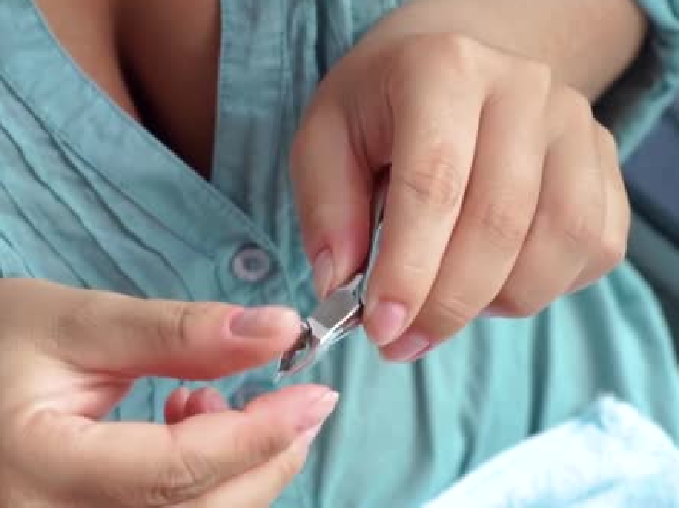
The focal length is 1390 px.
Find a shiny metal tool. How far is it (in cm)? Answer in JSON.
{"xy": [335, 306], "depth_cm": 32.5}
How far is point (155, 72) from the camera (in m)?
0.421
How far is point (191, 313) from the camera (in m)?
0.290
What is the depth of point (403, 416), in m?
0.440
